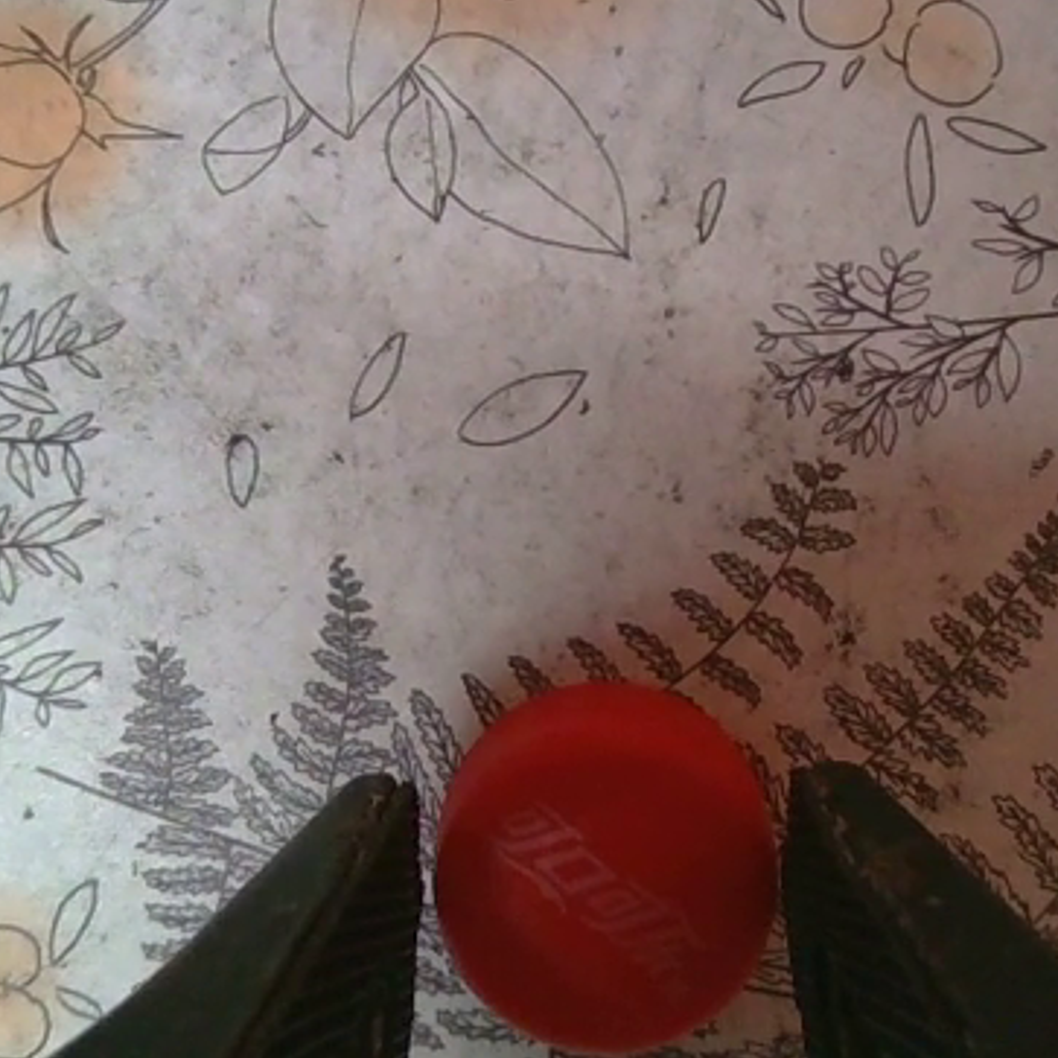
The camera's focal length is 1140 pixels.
From the lens, the red cap at (607, 870) is about 90 mm away.
From the image, the width of the red cap at (607, 870) is estimated at 27 mm.
